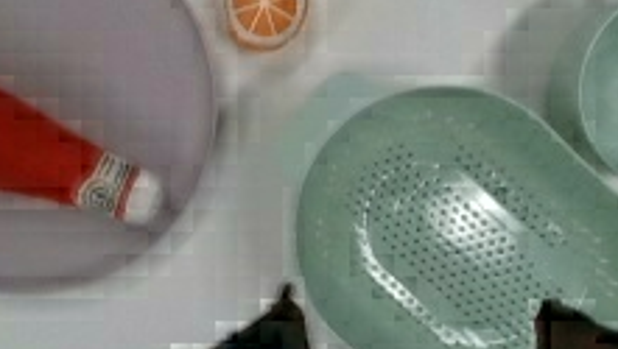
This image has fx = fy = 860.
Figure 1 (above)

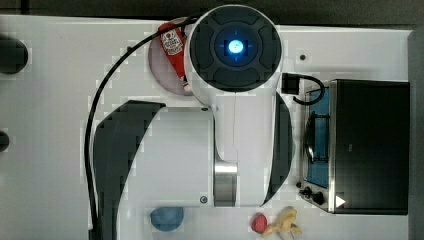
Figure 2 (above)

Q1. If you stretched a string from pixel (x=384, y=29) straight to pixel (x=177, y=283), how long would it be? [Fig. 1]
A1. 21.6 cm

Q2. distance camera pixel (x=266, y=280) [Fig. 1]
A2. 56.9 cm

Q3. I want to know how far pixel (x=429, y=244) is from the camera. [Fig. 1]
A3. 54.2 cm

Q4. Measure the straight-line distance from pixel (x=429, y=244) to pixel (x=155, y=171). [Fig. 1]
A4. 17.9 cm

